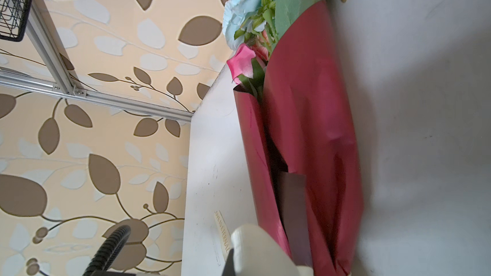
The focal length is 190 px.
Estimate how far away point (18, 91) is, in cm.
62.4
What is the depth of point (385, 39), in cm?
15.5
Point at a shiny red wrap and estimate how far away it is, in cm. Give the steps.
Pixel: (305, 121)
Edge pixels: (246, 157), (355, 137)
Size in the image = sqrt((355 - 246)**2 + (157 - 137)**2) = 111 px
Actual size ~ 9.7 cm
Depth = focal length * actual size / size in the image = 190 * 9.7 / 111 = 16.6 cm
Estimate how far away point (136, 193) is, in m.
0.72
